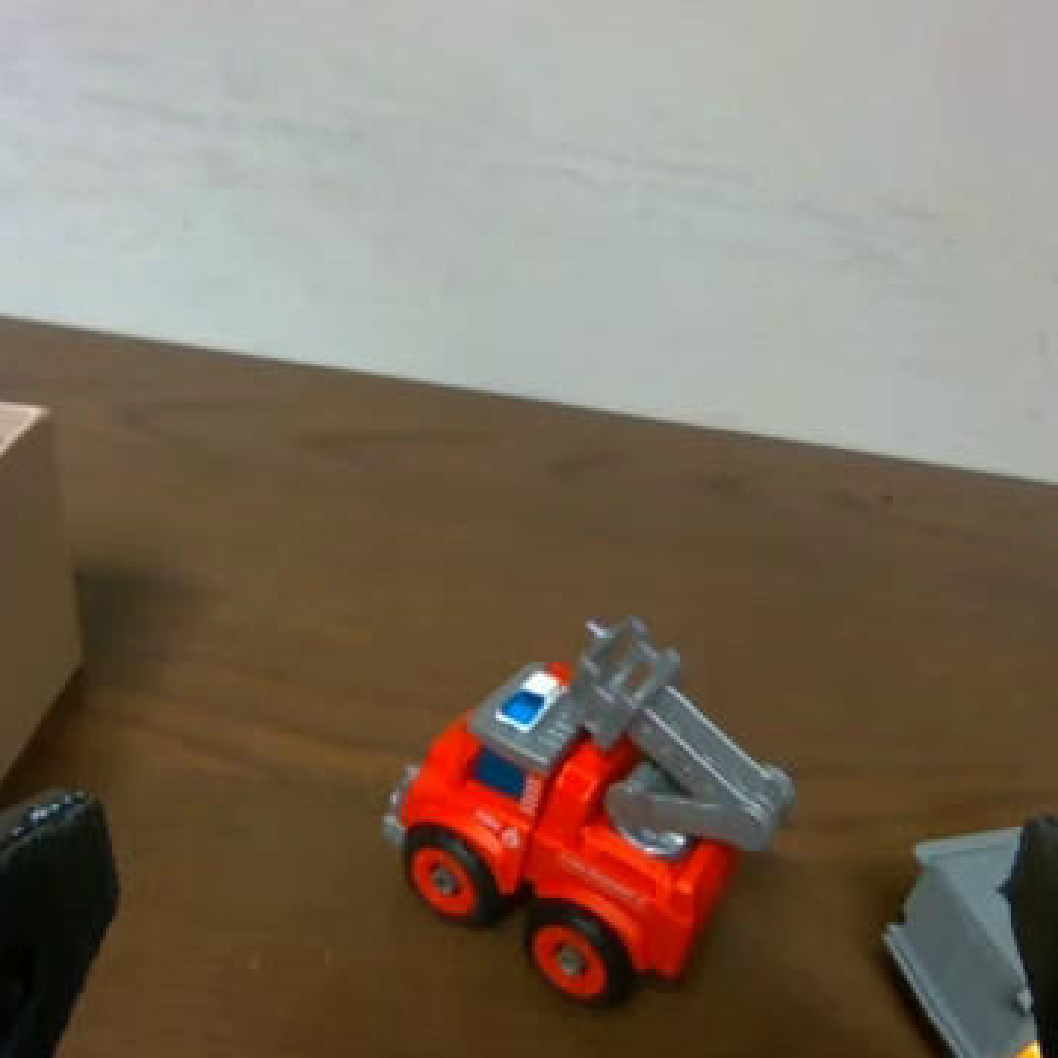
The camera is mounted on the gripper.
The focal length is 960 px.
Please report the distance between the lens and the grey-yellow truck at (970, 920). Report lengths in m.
0.236 m
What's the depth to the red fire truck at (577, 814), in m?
0.253 m
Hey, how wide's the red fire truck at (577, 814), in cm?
8.1 cm
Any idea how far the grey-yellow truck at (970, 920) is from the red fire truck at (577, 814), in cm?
10.1 cm
